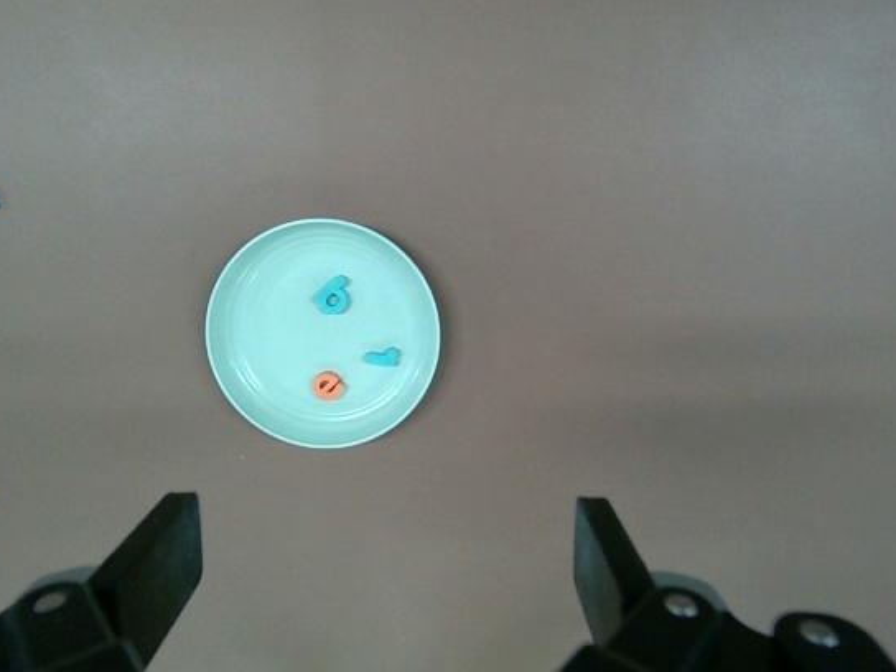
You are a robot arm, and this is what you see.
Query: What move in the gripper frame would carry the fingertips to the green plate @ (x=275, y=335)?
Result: 12.5 centimeters to the left; 3.5 centimeters down; 39.3 centimeters forward.
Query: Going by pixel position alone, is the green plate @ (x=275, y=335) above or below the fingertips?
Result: Above.
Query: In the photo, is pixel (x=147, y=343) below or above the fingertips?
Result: Above.
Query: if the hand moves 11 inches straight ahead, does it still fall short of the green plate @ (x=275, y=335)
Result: Yep.
